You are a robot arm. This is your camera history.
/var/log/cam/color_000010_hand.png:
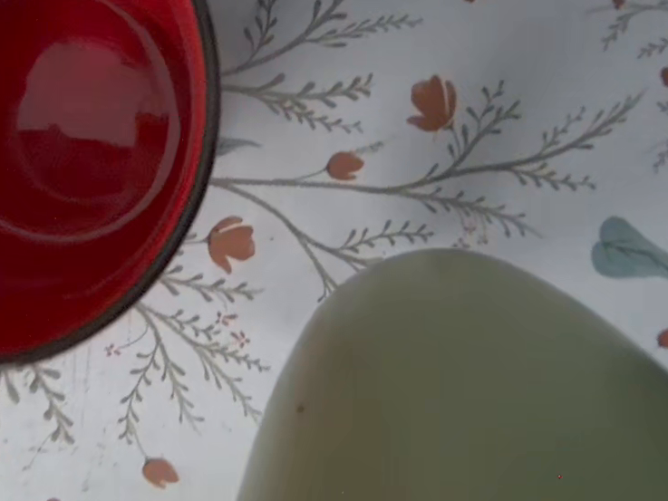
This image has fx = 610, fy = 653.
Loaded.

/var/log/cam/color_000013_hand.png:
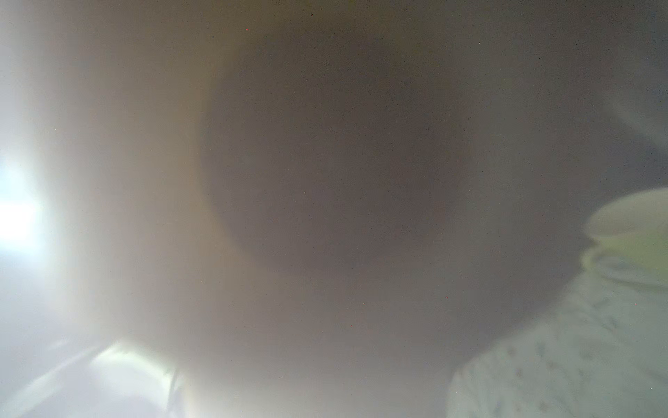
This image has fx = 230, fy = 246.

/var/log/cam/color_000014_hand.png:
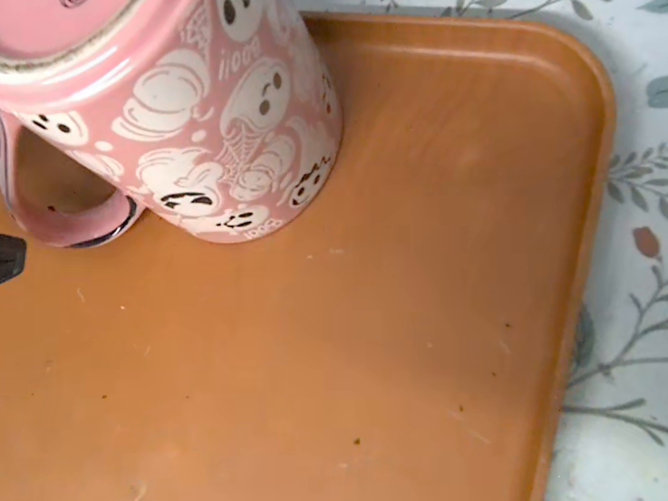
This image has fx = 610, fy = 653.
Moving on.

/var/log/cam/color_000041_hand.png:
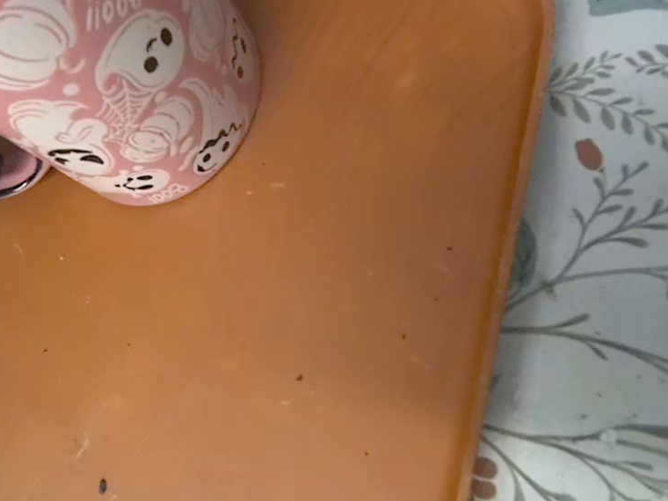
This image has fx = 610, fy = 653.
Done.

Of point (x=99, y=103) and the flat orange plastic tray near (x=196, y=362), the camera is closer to point (x=99, y=103).
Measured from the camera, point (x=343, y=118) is 21.6 cm away.
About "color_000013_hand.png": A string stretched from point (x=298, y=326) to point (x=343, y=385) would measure 2.1 cm.
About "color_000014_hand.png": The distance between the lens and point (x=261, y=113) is 18.3 cm.
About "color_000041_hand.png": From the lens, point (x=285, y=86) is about 22.5 cm away.
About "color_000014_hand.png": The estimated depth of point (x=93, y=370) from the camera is 24.6 cm.
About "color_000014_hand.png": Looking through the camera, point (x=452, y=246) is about 22.1 cm away.
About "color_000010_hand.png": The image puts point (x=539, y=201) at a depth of 20.7 cm.
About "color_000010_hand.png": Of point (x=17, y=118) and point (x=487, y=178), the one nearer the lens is point (x=17, y=118).
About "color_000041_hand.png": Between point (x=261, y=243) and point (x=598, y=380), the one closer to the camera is point (x=598, y=380).
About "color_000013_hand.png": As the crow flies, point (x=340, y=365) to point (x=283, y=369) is 1.7 cm.
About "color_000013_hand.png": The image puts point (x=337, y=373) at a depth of 6.7 cm.
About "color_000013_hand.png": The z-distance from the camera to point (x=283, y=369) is 7.0 cm.
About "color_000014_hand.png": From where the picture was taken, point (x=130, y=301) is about 24.9 cm away.
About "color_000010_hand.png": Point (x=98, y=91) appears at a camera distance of 16.9 cm.
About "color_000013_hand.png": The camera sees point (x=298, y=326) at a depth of 7.7 cm.
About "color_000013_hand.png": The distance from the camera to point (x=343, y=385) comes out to 6.5 cm.
